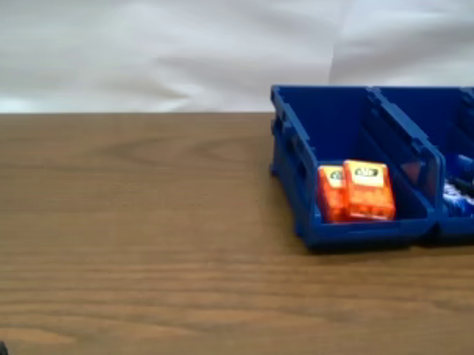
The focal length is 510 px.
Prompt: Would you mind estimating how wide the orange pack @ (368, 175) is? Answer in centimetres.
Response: 3.5 centimetres

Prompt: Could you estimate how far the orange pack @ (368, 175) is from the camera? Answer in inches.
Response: 16.0 inches

